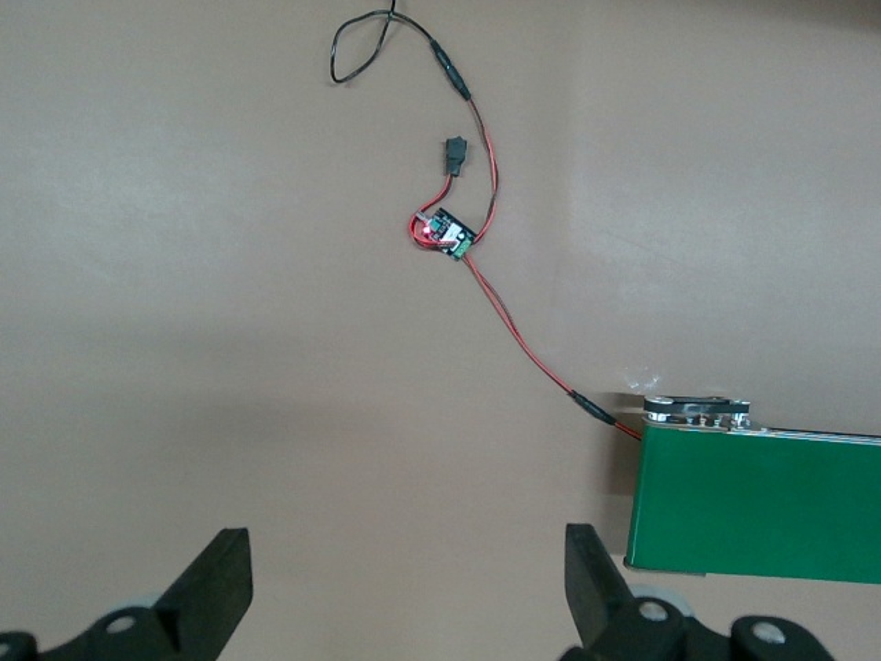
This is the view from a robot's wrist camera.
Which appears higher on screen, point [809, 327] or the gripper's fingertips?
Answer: point [809, 327]
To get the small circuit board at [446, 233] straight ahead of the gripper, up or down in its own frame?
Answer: up
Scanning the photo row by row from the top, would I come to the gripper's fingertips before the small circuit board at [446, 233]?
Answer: no
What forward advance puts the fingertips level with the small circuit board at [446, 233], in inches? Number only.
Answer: 16.0
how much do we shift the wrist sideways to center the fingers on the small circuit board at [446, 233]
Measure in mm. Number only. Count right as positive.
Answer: 11
